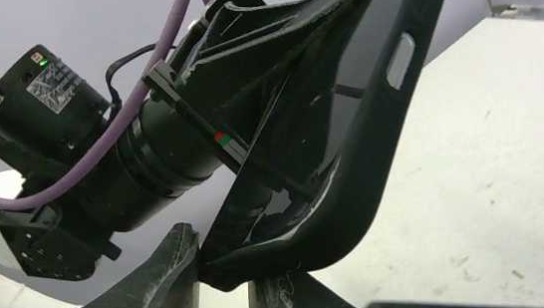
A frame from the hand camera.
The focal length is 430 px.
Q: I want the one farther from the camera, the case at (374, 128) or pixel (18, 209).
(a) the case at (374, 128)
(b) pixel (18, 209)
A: b
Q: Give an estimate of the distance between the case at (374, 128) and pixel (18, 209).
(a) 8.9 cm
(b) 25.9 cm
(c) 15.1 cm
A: b
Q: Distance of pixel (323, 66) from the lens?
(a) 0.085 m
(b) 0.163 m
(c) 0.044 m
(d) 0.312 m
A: b
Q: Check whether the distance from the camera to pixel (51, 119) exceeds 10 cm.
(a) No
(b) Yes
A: b
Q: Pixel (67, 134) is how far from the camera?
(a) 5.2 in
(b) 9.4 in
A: b
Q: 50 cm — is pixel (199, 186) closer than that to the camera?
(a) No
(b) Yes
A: a
